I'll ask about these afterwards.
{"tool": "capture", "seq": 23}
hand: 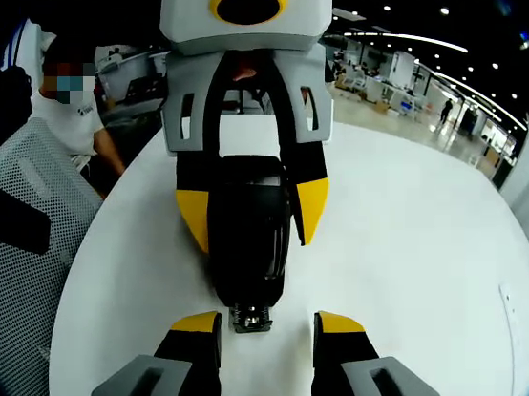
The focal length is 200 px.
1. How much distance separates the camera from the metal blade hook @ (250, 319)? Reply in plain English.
Roughly 11.6 centimeters from the viewpoint.
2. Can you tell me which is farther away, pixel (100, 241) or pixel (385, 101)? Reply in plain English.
It's pixel (385, 101).
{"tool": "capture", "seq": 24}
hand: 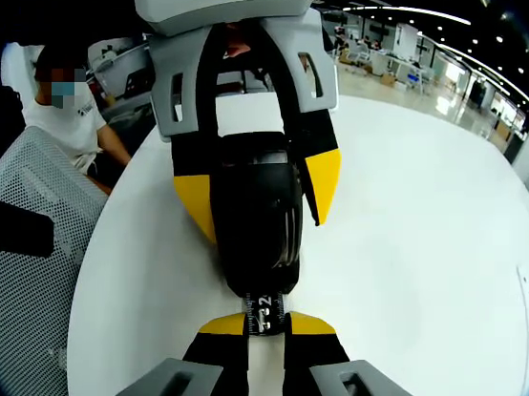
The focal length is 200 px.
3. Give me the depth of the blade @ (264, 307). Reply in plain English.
Close to 11.3 centimeters.
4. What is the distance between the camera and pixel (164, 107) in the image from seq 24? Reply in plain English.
About 9.1 centimeters.
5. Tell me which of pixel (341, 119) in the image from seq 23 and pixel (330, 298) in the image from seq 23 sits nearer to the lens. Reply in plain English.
Pretty sure it's pixel (330, 298) in the image from seq 23.
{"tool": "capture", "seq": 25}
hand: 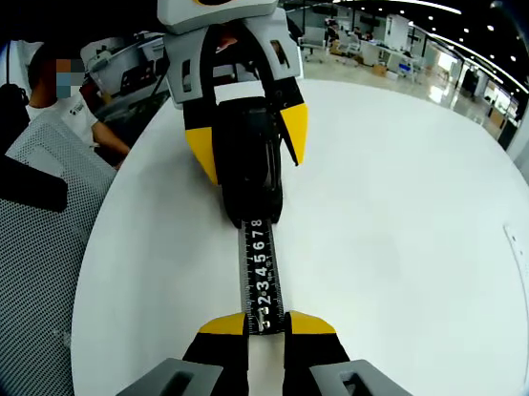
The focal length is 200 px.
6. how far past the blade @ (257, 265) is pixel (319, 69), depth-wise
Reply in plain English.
Around 267.8 centimeters, I think.
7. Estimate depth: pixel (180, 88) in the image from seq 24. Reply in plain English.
Maybe 9.3 centimeters.
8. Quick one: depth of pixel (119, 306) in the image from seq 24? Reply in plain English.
That's 12.0 centimeters.
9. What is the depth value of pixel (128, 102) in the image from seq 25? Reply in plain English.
Depth: 83.2 centimeters.
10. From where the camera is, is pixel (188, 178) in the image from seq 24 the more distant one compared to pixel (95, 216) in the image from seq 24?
no
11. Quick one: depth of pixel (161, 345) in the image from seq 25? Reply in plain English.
Pixel (161, 345) in the image from seq 25 sits about 10.5 centimeters away.
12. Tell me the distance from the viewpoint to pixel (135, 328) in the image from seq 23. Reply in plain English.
About 10.8 centimeters.
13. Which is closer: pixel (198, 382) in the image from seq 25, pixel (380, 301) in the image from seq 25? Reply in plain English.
Pixel (198, 382) in the image from seq 25.
